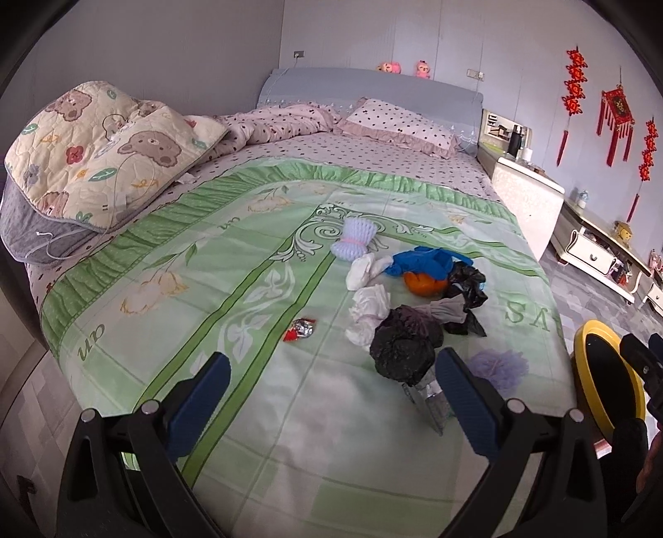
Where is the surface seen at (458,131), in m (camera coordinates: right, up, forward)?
(0.960, 1.143, 1.513)

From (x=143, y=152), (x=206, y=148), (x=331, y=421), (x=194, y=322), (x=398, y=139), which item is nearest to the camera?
(x=331, y=421)

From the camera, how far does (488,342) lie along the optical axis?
0.293 m

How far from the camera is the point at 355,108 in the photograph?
63.24 inches

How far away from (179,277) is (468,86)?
2.496m

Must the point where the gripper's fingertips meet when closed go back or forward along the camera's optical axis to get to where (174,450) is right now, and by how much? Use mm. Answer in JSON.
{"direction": "back", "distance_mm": 75}

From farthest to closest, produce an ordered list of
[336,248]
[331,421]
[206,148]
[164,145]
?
[206,148] → [164,145] → [336,248] → [331,421]

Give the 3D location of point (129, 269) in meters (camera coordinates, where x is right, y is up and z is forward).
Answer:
(-0.358, 0.023, 0.348)

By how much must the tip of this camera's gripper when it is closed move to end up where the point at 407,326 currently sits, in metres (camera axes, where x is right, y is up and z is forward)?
(0.075, -0.009, 0.113)

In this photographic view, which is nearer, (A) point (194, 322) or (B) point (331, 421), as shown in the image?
(B) point (331, 421)

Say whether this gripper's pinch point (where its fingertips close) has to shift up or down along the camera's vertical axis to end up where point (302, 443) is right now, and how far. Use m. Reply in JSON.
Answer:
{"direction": "down", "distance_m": 0.111}

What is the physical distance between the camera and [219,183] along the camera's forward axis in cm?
66.4

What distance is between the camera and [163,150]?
63.5 cm

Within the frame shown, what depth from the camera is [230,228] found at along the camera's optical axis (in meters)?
0.474

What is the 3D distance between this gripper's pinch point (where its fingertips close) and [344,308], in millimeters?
206

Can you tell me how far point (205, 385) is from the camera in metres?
0.083

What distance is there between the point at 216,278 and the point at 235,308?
73 mm

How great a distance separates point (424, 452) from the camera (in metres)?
0.191

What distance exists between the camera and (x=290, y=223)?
510 millimetres

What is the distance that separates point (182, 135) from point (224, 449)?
104.1 cm

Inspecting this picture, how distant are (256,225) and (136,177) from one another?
1.475ft

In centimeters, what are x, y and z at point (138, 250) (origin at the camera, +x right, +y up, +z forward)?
(-37.8, 6.2, 39.1)

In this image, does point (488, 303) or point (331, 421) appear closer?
point (331, 421)

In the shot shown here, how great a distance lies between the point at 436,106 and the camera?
152.0cm

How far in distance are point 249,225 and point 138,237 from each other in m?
0.256

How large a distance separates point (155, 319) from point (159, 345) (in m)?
0.049

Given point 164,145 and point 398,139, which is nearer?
point 164,145
